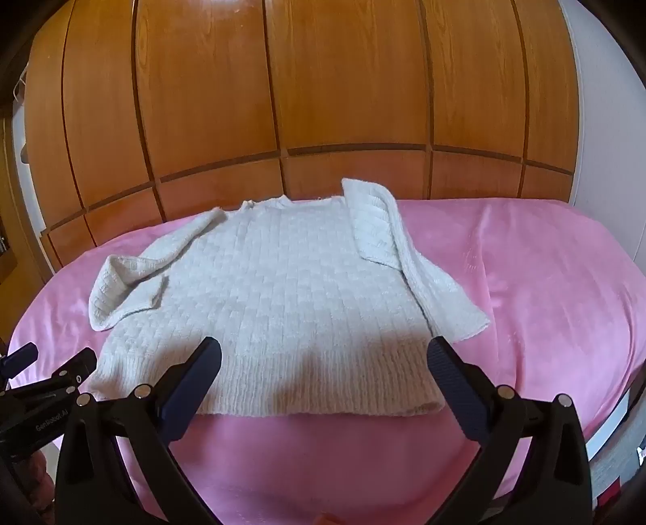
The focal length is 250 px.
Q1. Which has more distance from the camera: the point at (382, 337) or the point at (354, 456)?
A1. point at (382, 337)

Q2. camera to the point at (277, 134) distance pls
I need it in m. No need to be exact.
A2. 0.53

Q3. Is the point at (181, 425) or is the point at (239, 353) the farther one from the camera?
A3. point at (239, 353)

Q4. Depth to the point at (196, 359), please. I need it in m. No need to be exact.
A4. 0.08

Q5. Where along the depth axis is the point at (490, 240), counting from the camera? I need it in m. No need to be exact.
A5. 0.38

